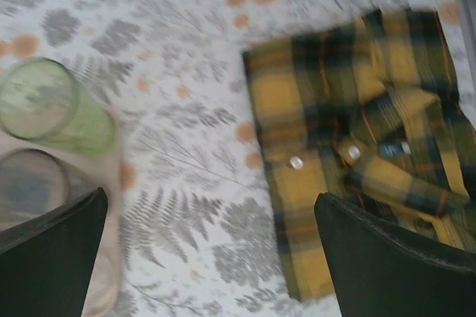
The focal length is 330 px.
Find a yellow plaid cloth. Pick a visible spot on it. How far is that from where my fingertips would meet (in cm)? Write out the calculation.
Where the fingertips would meet: at (210, 199), depth ≈ 14.9 cm
Yellow plaid cloth: at (362, 123), depth ≈ 38.9 cm
Ahead = object depth − fingertip depth = 38.9 − 14.9 = 24.0 cm
Right of the fingertips ≈ 17.5 cm
Down from the fingertips ≈ -5.8 cm
Distance = √(ahead² + right² + down²) = √(24.0² + 17.5² + (-5.8)²) = 30.3 cm
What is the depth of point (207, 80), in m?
0.46
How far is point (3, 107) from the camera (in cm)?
31.7
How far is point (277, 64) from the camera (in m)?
0.42
